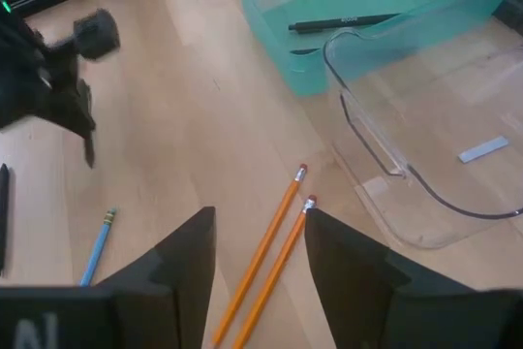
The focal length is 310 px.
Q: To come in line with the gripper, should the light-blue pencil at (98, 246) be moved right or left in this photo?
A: right
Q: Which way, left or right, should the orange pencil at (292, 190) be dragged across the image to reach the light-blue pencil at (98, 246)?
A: left
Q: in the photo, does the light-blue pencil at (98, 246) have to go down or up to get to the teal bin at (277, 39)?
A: up
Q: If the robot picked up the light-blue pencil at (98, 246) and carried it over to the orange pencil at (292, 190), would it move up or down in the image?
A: up
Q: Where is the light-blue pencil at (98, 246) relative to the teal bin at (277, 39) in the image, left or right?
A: left
